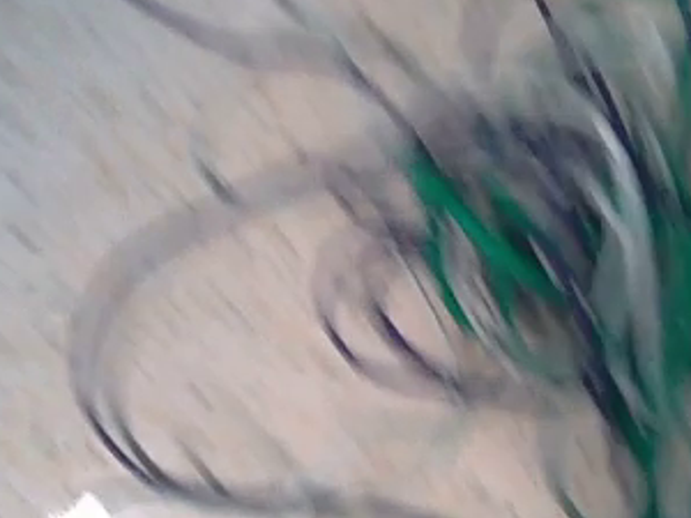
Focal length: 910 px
Q: How far would I have to move to get from the point at (146, 88) to the point at (282, 277) in a straight line (centimetres)? Answer in JSON.
A: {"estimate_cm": 6.0}
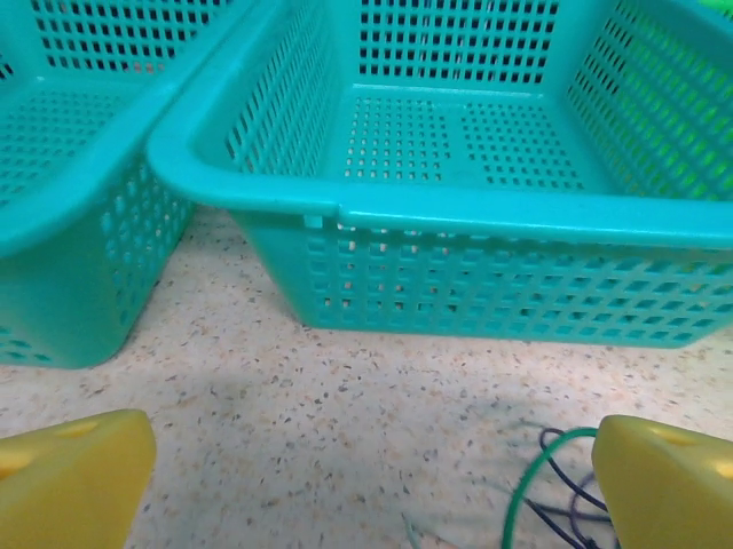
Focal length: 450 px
Q: How far would I have to move to get from the point at (403, 104) to the point at (415, 352) in a straight line (centimetres)? Answer in JSON.
A: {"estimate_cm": 25.6}
